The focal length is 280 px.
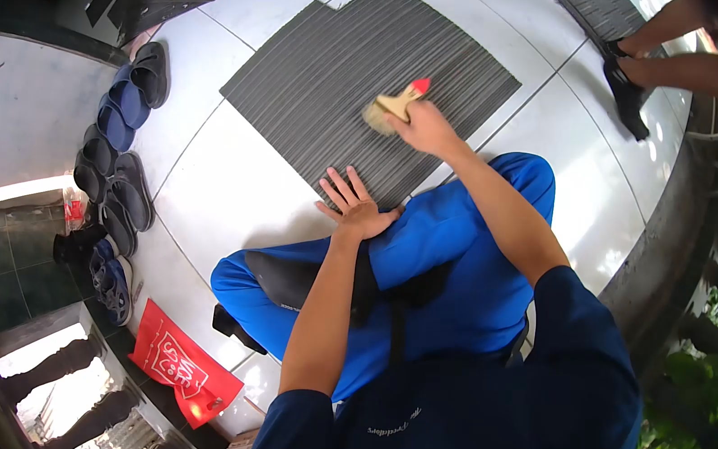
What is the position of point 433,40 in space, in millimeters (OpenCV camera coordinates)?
(168, -412, 502)

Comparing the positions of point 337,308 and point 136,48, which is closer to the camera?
point 337,308

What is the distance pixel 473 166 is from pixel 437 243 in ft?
0.432

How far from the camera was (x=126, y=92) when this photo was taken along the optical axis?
1.886 feet

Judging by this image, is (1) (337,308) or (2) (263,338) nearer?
(1) (337,308)

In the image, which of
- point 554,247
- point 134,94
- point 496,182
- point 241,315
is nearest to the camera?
point 554,247

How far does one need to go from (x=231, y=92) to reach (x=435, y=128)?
1.572 feet

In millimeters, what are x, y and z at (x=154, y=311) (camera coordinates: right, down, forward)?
(-646, 269, 663)

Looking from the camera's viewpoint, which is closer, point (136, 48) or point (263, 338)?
point (263, 338)

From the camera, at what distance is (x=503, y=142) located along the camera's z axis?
506 mm

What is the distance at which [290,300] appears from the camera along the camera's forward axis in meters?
0.448

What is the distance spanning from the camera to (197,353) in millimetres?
646

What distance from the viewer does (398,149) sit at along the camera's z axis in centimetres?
53.0

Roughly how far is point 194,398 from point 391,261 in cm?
77.0

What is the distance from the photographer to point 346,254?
40.9cm

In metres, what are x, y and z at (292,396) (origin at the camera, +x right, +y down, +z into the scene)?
(-0.075, 0.194, 0.263)

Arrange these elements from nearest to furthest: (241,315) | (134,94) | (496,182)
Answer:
(496,182) → (241,315) → (134,94)

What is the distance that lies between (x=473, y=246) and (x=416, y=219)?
0.107 meters

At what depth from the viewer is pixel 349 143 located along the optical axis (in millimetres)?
541

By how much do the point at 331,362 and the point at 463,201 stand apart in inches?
12.24

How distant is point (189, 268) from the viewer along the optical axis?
0.611 m

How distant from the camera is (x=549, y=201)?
0.390m

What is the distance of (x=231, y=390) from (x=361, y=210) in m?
0.660
